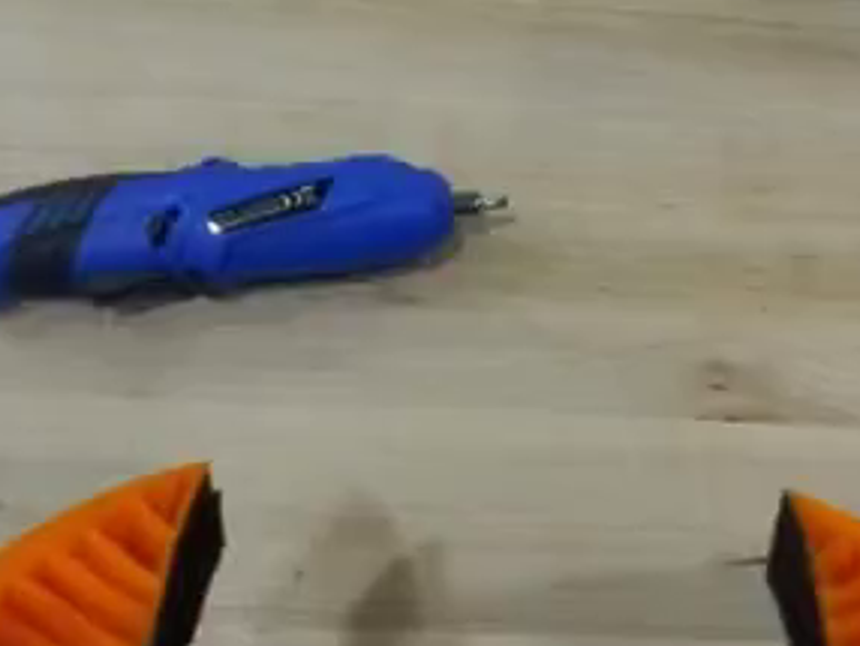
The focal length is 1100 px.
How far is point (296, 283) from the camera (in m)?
0.48
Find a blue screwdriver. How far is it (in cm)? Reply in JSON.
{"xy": [218, 226], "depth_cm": 43.5}
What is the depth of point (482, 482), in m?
0.46
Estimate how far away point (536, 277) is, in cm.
48.4
